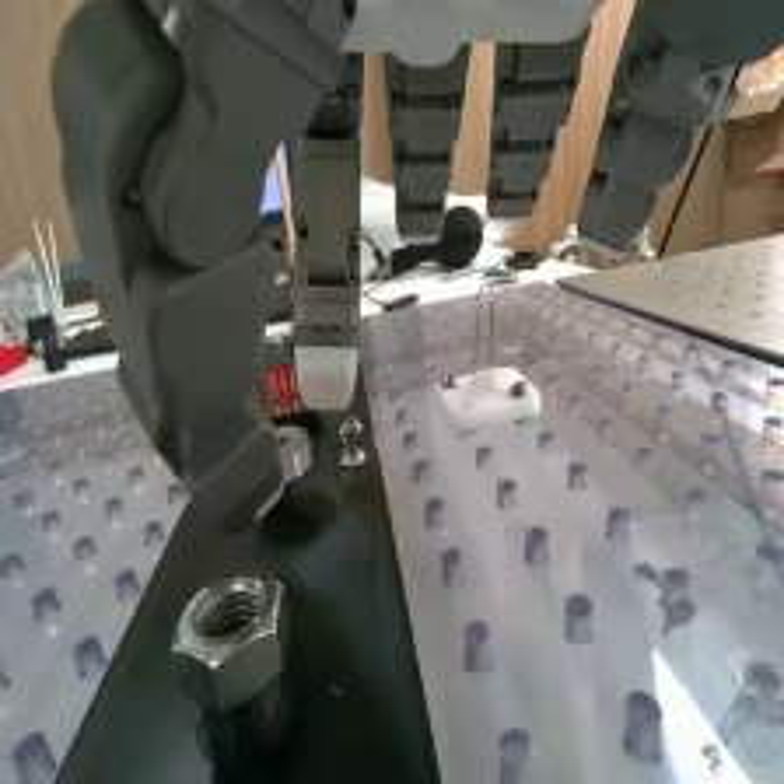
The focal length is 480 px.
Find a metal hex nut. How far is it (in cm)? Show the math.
Pixel: (229, 638)
Opposite edges: (173, 644), (285, 644)
Span in pixels = 285 - 173 = 112 px
Physical span ≈ 1.9 cm
Distance from the camera = focal length × physical span / span in pixels = 480 × 1.9 / 112 = 8.1 cm
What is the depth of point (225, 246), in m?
0.069
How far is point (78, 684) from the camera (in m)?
0.116
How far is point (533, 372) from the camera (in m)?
0.246
